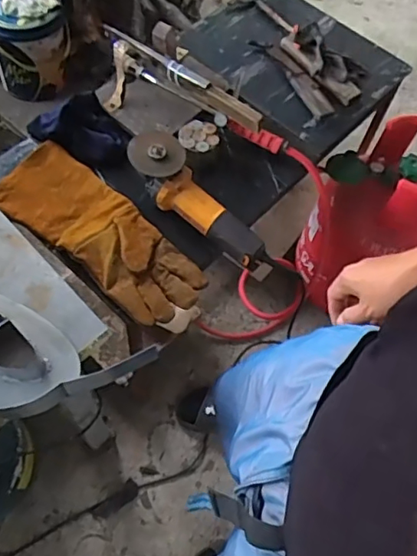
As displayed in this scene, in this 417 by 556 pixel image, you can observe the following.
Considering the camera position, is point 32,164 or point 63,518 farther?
point 63,518

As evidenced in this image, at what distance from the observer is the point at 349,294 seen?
0.639 metres

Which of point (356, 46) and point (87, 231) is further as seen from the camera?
point (356, 46)

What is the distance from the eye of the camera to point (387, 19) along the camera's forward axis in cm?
244.6

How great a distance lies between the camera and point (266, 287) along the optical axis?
153.8 cm

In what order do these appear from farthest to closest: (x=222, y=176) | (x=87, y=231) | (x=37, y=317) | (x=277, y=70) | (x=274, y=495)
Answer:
(x=277, y=70)
(x=222, y=176)
(x=87, y=231)
(x=37, y=317)
(x=274, y=495)

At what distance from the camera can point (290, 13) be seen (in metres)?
1.204

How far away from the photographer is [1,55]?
1.490 m

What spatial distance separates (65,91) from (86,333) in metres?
1.221

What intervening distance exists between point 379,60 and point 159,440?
3.328 feet

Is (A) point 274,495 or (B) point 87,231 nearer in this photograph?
(A) point 274,495

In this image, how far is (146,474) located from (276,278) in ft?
1.997

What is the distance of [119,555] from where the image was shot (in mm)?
1263

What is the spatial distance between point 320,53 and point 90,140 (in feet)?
1.656

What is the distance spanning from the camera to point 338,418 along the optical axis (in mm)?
388

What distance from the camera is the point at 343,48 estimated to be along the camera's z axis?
1164mm

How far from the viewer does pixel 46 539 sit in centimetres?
126.6

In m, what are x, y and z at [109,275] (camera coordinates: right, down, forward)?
(-0.160, -0.004, 0.888)

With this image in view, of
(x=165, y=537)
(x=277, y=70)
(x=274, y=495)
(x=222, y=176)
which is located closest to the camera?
(x=274, y=495)

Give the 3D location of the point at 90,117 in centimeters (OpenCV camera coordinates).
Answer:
(-21.9, -29.7, 101.3)

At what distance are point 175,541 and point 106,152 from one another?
881mm

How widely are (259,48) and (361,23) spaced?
1513mm

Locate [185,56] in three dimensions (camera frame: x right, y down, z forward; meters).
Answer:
(-0.046, -0.453, 1.123)
